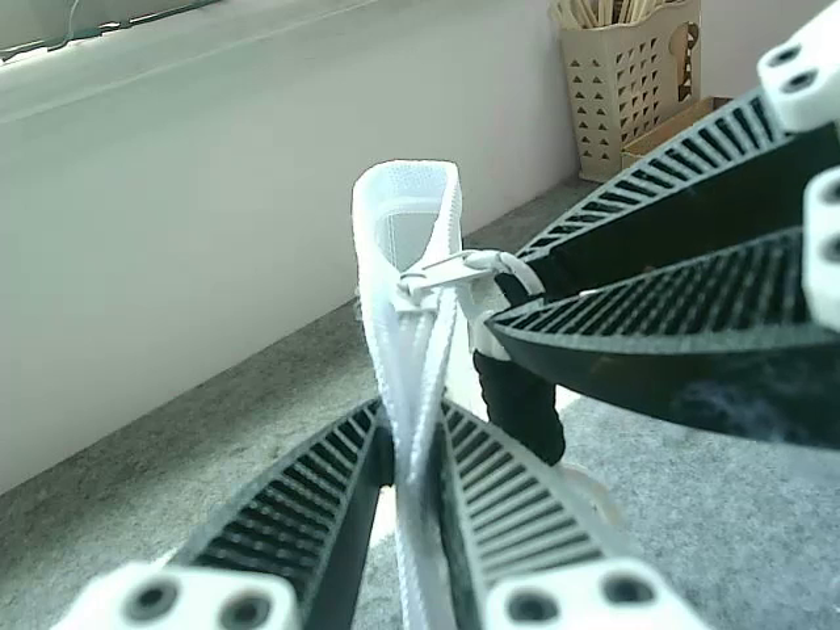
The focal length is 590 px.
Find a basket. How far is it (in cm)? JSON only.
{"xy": [631, 72], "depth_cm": 62.1}
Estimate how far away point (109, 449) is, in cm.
46.6
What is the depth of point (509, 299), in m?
0.14
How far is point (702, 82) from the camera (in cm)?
71.7
